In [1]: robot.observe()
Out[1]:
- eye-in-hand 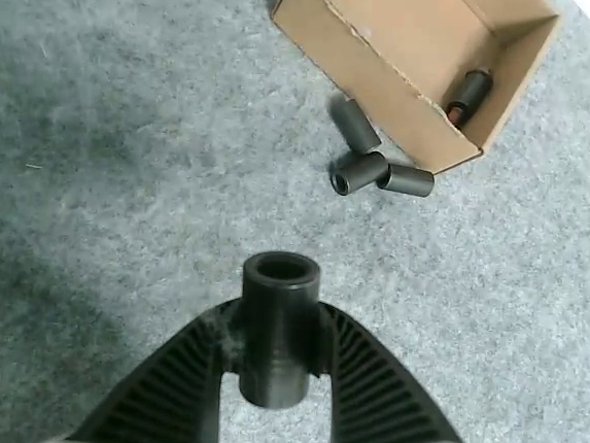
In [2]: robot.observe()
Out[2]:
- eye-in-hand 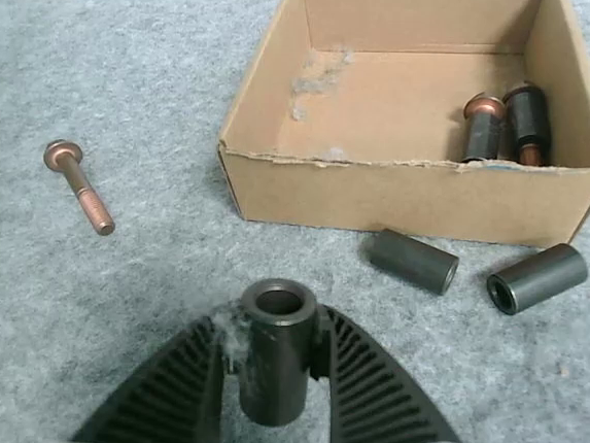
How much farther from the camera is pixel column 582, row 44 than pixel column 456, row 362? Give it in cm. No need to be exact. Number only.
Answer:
3
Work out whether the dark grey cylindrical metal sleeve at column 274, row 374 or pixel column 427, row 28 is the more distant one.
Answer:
pixel column 427, row 28
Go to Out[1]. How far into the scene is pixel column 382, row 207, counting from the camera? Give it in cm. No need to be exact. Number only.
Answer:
31
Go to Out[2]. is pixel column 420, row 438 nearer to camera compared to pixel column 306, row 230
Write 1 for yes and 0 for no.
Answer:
1
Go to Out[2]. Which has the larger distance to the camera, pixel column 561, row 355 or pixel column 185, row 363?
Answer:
pixel column 561, row 355
